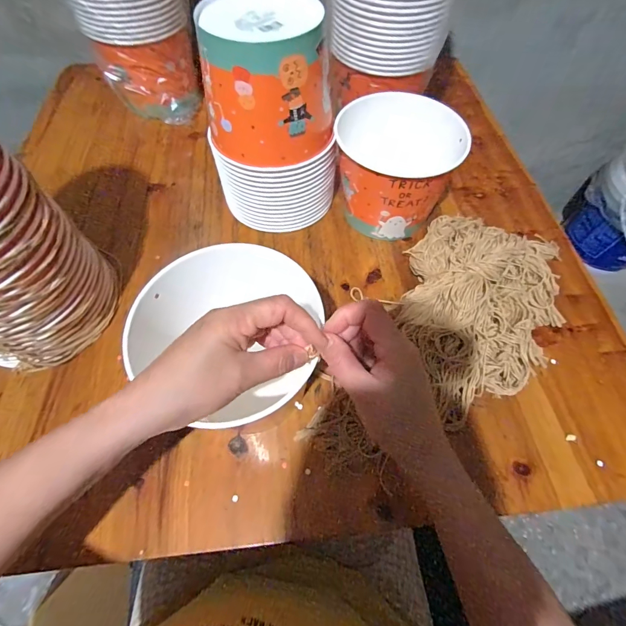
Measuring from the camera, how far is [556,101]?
0.941m

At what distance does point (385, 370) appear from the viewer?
264mm

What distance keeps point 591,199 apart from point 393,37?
1064 millimetres

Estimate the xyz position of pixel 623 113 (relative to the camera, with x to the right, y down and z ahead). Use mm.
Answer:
(949, -611, 1015)

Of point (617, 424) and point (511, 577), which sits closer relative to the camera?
point (511, 577)

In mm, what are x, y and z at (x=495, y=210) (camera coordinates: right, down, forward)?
(282, -161, 535)

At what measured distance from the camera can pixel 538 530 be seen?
3.099 ft

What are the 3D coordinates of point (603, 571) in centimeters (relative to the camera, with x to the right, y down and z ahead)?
(70.6, 61.9, 91.9)

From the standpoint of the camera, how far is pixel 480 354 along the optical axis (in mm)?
385

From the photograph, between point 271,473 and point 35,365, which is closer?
point 271,473

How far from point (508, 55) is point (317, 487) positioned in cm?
103.5

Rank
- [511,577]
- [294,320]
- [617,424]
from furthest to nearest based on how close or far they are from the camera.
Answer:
[617,424] > [511,577] > [294,320]

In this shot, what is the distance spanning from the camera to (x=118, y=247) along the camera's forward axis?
1.635ft

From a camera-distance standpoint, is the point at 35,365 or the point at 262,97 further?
the point at 35,365

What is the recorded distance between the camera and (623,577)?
35.99 inches

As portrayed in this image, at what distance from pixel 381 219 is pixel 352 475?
0.307m

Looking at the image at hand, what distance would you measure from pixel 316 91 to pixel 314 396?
336mm

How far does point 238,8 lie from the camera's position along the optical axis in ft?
1.163

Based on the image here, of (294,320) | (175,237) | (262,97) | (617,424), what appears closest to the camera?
(294,320)

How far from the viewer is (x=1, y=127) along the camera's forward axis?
0.827 metres

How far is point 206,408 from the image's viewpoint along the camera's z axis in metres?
0.237

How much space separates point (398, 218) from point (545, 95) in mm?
844

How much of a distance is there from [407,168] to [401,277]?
14.4cm
